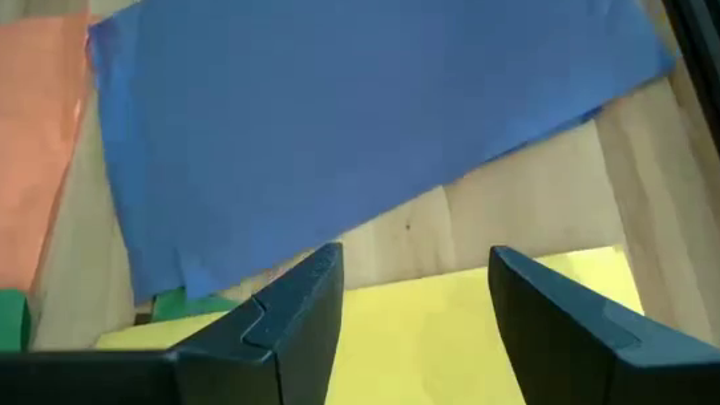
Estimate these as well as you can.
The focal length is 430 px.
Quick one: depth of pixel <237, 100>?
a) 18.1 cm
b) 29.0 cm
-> b
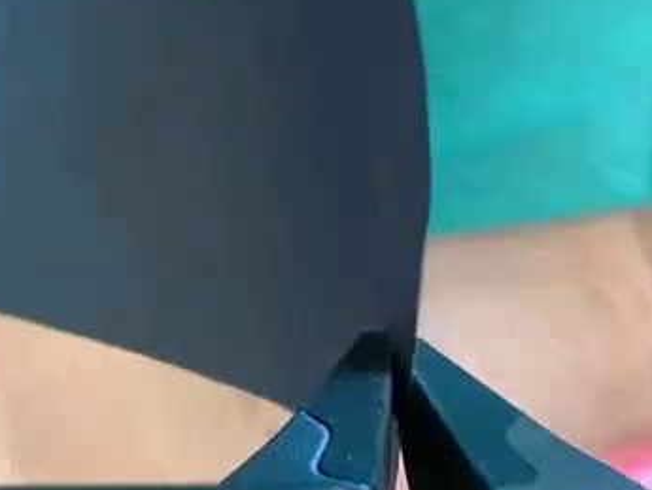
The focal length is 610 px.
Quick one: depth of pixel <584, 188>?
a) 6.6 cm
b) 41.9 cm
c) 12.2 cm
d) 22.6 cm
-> c
